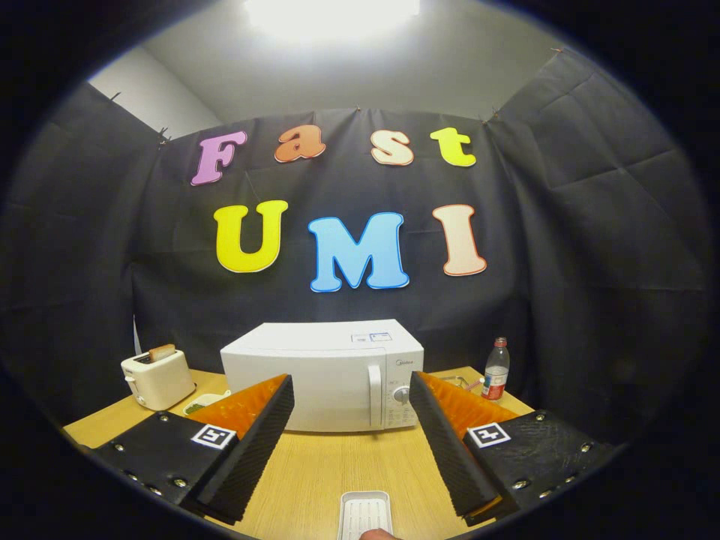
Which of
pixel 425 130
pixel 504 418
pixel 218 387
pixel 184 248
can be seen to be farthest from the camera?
pixel 425 130

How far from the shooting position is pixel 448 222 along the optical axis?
0.85 m

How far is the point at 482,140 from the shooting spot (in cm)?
93.7

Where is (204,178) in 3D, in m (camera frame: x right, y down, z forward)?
(-0.715, -0.495, 0.899)

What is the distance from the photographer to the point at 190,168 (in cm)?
89.1

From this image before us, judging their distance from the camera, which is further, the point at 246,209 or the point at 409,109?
the point at 409,109

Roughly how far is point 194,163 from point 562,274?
1613mm

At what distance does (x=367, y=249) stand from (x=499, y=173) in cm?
70.8

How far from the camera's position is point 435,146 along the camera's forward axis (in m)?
0.95

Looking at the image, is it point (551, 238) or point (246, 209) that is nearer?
point (551, 238)

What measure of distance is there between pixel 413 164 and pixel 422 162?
0.04 meters

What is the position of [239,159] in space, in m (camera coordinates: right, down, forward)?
(-0.551, -0.596, 0.932)

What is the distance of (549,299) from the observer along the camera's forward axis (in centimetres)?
62.3

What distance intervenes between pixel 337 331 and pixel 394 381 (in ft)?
0.68

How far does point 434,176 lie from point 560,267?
24.67 inches

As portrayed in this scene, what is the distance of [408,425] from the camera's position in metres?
0.41

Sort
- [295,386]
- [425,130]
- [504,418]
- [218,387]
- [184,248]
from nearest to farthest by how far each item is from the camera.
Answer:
1. [504,418]
2. [295,386]
3. [218,387]
4. [184,248]
5. [425,130]

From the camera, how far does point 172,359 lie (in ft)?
1.65

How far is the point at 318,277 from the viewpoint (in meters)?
0.86

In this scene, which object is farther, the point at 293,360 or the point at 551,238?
the point at 551,238

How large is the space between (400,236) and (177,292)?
3.047ft

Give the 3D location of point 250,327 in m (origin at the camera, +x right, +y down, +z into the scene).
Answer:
(-0.403, 0.240, 0.822)

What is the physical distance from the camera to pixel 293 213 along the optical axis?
89.9 cm
